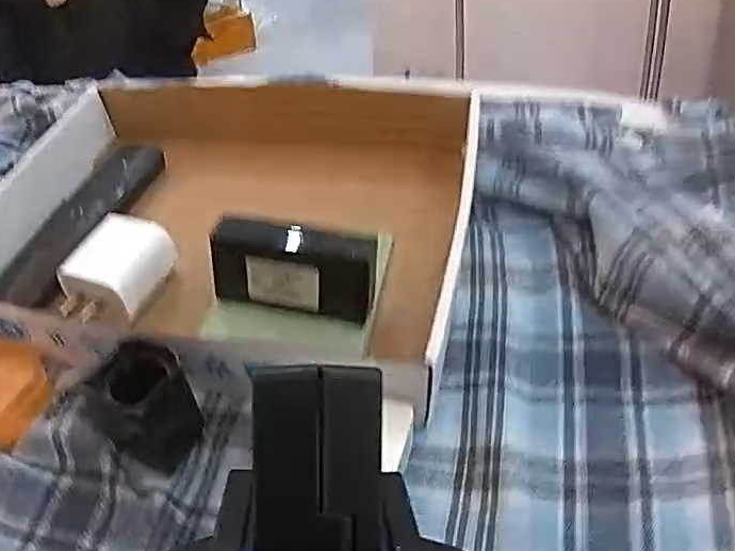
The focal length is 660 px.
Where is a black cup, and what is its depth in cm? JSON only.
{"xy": [143, 404], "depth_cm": 22.1}
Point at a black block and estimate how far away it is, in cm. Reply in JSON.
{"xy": [292, 271], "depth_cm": 26.8}
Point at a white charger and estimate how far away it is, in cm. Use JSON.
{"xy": [116, 260], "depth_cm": 29.4}
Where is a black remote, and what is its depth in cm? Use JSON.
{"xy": [84, 217], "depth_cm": 34.4}
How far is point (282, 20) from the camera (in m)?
2.51
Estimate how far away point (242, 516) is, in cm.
10.1
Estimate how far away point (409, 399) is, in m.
0.23
